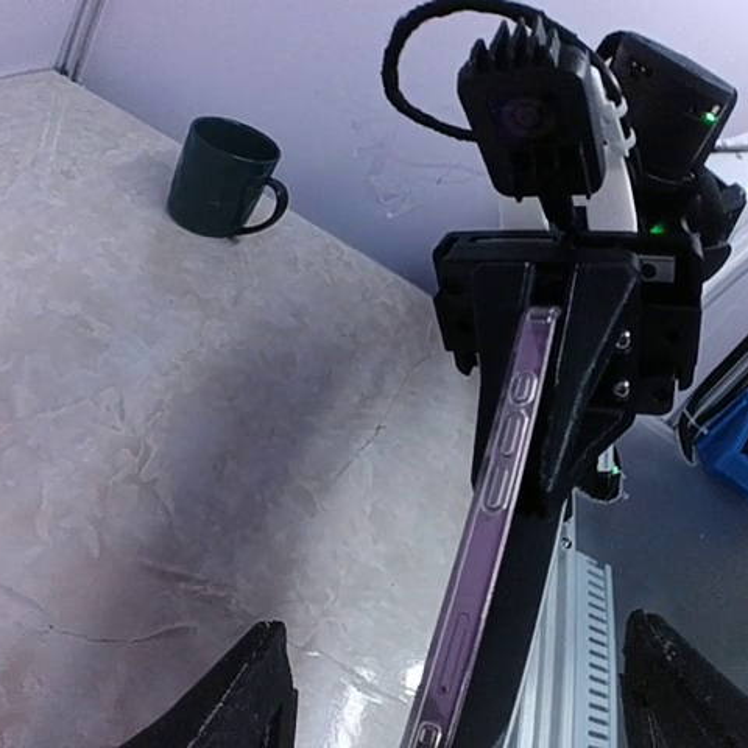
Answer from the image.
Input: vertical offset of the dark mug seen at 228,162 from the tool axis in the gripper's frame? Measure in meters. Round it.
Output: 0.07 m up
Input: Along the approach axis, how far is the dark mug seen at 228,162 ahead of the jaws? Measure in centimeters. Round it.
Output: 38 cm
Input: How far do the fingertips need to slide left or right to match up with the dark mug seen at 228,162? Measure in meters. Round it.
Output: 0.18 m left
